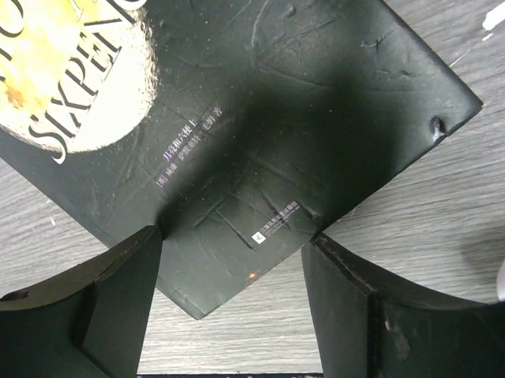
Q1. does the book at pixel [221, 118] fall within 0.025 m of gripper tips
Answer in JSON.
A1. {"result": false}

